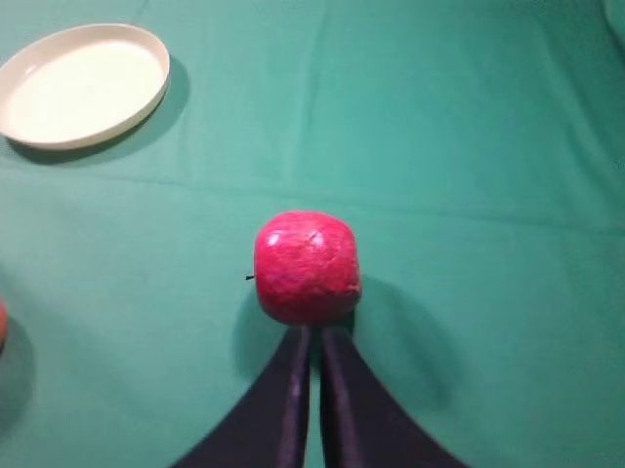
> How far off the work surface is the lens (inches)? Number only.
13.0
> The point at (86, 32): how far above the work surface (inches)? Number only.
0.6
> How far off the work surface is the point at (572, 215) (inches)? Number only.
0.0
